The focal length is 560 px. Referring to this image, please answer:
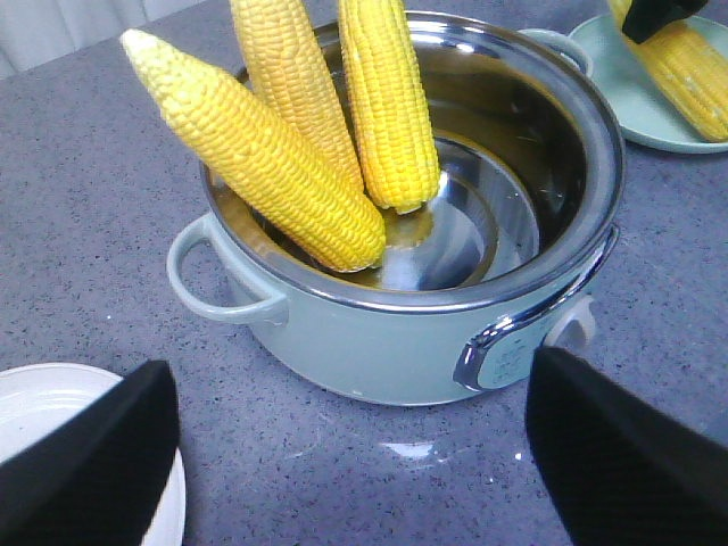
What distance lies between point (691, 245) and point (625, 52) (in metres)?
0.223

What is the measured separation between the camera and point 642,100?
1.709ft

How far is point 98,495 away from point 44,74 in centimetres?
60.8

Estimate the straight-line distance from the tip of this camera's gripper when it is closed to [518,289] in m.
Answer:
0.163

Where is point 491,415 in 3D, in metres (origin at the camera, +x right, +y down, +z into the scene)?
(0.090, 0.110, 0.366)

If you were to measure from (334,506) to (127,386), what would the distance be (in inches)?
10.82

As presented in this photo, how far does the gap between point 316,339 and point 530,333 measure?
0.109 metres

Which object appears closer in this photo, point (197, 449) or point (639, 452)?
point (639, 452)

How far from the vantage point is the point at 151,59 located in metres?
0.256

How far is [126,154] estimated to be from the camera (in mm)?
513

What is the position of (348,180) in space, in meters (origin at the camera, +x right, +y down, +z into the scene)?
(-0.002, -0.039, 0.330)

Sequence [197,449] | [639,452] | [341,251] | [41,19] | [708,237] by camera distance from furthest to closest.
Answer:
1. [41,19]
2. [708,237]
3. [197,449]
4. [341,251]
5. [639,452]

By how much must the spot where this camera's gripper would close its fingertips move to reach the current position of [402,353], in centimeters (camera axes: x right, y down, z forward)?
(2.5, 2.4, 16.4)

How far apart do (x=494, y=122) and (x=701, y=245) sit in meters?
0.193

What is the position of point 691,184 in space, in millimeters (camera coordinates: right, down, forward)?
(282, -52, 473)

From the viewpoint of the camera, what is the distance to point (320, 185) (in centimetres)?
30.5

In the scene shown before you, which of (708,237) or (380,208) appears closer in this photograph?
(380,208)

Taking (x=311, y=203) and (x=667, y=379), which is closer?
(x=311, y=203)

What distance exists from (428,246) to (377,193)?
0.062m

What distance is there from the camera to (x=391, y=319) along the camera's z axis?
264 mm

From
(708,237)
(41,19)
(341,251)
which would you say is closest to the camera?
(341,251)

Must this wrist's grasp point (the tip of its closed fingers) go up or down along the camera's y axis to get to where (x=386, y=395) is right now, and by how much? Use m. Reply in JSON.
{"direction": "down", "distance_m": 0.054}

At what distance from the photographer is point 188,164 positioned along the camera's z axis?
0.502m

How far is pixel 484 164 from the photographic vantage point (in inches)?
16.51

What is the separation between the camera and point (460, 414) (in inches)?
14.45

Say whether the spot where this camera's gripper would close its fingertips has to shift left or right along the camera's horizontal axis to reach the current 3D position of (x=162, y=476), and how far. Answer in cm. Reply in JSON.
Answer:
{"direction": "left", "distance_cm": 3.8}

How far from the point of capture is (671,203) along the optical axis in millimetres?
462
